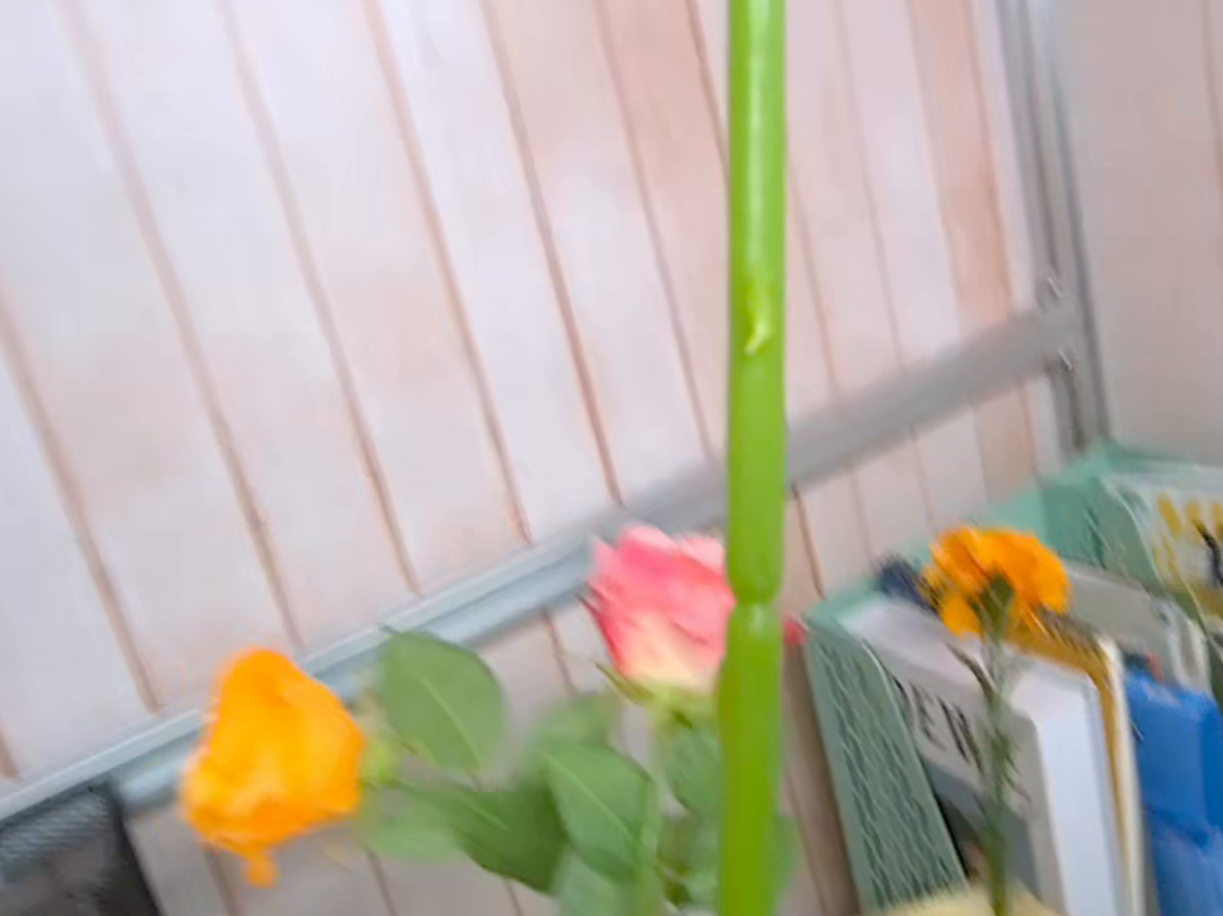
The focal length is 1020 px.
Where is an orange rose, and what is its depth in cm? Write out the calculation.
Pixel: (275, 768)
Endpoints: (211, 720), (334, 820)
Span in pixels = sqrt((334 - 211)**2 + (820 - 720)**2) = 159 px
Actual span ~ 5.2 cm
Distance = focal length * actual span / span in pixels = 1020 * 5.2 / 159 = 33.4 cm
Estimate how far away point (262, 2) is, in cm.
53.5
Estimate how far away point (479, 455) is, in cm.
61.9
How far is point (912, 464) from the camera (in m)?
0.810
